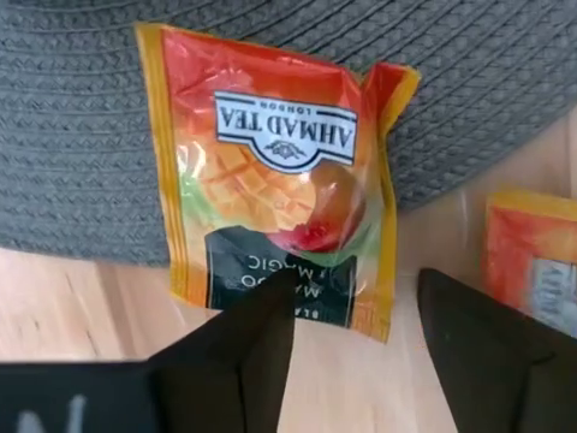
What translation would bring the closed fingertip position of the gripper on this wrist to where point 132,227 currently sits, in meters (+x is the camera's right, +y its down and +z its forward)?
(-0.065, -0.017, 0.009)

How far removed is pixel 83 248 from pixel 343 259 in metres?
0.078

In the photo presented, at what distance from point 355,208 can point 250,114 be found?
3.3cm

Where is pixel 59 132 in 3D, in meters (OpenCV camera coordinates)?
(-0.064, -0.023, 0.114)

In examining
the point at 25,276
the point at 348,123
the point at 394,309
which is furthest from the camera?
the point at 25,276

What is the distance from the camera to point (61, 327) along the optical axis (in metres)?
0.132

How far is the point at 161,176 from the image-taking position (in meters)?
0.104

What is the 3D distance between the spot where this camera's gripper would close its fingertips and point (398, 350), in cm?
2.3

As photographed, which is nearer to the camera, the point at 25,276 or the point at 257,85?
the point at 257,85

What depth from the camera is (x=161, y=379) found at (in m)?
0.037

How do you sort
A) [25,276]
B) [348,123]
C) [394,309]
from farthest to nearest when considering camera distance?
1. [25,276]
2. [394,309]
3. [348,123]

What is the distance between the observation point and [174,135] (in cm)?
9.9

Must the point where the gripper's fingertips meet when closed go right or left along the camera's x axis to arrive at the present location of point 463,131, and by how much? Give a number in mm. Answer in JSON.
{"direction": "right", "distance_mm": 23}

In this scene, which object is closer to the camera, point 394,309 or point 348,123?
point 348,123

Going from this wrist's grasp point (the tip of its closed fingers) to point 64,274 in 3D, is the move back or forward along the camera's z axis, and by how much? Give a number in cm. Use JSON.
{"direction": "forward", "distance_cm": 1.9}

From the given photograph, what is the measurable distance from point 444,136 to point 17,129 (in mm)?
118

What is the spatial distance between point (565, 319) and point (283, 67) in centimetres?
9.2

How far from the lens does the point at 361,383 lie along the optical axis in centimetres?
11.6

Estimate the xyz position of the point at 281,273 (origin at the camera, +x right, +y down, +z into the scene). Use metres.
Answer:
(-0.001, 0.015, 0.099)

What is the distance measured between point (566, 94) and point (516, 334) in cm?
6.2

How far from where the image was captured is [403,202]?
101mm

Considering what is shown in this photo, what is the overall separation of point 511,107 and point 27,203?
13.7cm

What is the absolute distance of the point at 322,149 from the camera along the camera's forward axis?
90mm

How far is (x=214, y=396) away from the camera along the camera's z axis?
50 millimetres

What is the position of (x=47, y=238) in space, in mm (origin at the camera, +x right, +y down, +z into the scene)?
(-72, 7, 123)

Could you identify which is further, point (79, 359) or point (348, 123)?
point (79, 359)

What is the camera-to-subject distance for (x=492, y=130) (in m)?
0.093
